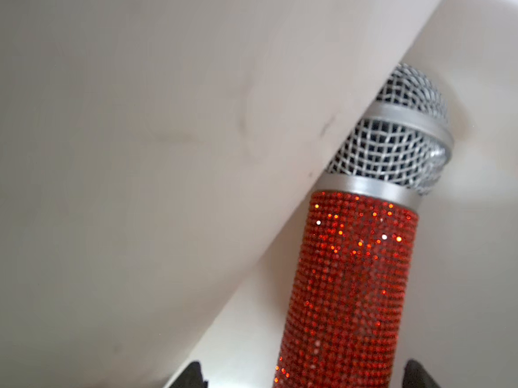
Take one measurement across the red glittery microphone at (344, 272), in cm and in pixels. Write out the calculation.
True span ~ 3.6 cm
Endpoints: (298, 261), (406, 288)
Span in the image = sqrt((406 - 298)**2 + (288 - 261)**2) = 111 px
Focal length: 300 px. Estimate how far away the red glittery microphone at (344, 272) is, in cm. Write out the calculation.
Distance from the camera = focal length * true span / span in the image = 300 * 3.6 / 111 = 9.7 cm
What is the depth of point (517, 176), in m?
0.131
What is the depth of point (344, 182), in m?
0.096
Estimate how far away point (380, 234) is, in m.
0.093
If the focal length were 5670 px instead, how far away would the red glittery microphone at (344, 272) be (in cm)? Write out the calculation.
Distance from the camera = focal length * true span / span in the image = 5670 * 3.6 / 111 = 183.9 cm
